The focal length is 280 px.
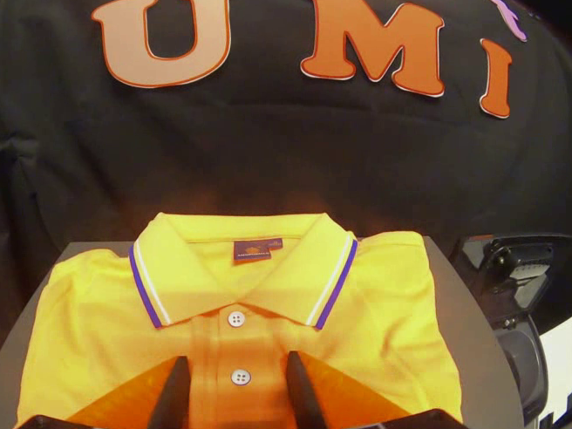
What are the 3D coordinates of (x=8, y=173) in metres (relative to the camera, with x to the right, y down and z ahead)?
(-0.553, -0.125, 0.352)

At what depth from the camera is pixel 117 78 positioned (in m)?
0.45

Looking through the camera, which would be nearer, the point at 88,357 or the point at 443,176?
the point at 88,357

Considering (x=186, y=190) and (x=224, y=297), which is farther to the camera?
(x=186, y=190)

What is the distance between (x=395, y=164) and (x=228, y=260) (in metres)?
0.62

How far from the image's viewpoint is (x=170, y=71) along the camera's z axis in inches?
18.80

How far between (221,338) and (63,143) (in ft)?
2.10

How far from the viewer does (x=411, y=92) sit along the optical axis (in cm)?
58.1

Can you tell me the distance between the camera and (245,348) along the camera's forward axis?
14.2cm

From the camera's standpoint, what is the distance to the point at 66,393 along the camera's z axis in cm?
8.8

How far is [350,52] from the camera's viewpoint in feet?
1.68

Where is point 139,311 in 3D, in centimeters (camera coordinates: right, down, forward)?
(-9.6, 7.3, 15.7)

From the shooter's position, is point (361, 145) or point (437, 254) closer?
point (437, 254)

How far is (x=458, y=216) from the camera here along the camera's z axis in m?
0.83

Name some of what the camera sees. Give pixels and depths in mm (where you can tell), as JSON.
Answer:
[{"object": "folded yellow polo shirt", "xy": [91, 336], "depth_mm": 131}, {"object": "washing machine", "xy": [514, 292]}, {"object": "grey table", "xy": [22, 336], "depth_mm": 124}]

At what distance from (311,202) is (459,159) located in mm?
492

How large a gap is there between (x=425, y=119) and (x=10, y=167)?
38.48 inches

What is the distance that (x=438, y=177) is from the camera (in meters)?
0.73
